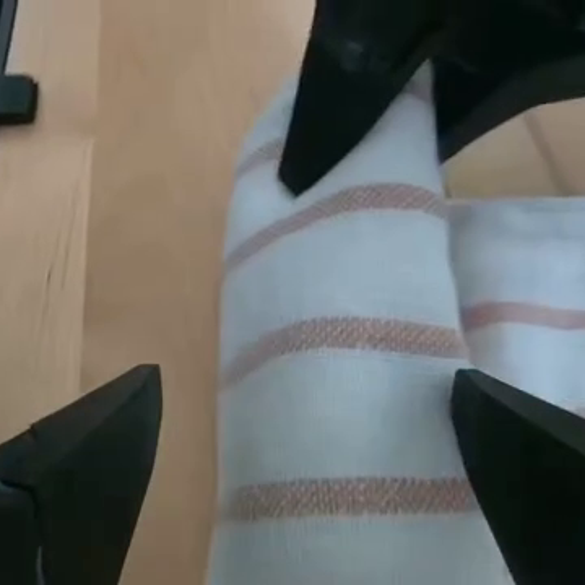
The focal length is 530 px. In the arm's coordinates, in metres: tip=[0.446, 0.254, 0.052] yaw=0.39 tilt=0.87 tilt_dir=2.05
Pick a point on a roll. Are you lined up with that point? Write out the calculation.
Roll: pixel (342, 358)
Spot straight below the gripper: (313, 384)
Offset right in the image ≈ 0.006 m
Offset up in the image ≈ 0.004 m
Image right, in the arm's axes = (cos(yaw), sin(yaw)) = (cos(0.39), sin(0.39)) = (0.925, 0.380)
Image up, in the arm's axes = (-sin(yaw), cos(yaw)) = (-0.380, 0.925)
Move = offset right × image right + offset up × image up = 0.006 × (0.925, 0.380) + 0.004 × (-0.380, 0.925) = (0.004, 0.006) m
Goal = tip + move = (0.446, 0.254) + (0.004, 0.006) = (0.450, 0.260) m
Length of the move = √(0.004² + 0.006²) = 0.007 m
Lined up (within 0.02 m)? 0.007 < 0.02, so yes
